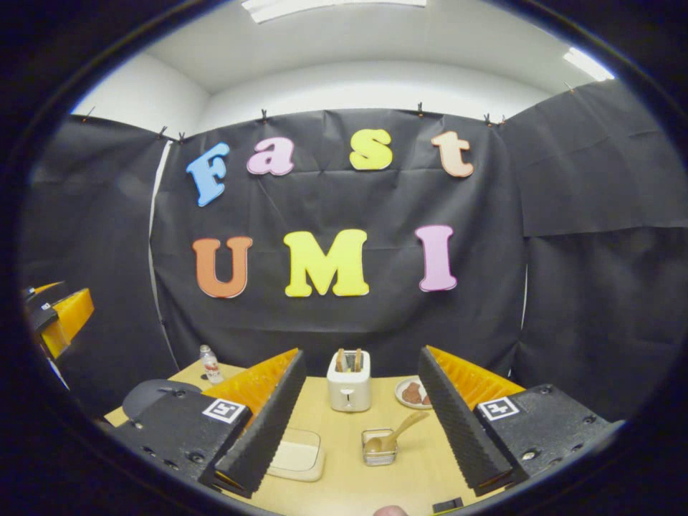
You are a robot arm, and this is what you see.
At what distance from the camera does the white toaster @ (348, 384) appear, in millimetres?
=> 560 mm.
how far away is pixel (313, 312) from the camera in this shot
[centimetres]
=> Approximately 96.2 cm.
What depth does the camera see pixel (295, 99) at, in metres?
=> It's 1.123 m away.
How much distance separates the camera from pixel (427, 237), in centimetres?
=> The camera is 94.2 cm from pixel (427, 237).
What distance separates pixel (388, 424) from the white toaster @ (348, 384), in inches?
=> Looks like 7.5 in.
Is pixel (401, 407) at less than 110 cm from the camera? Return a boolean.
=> true
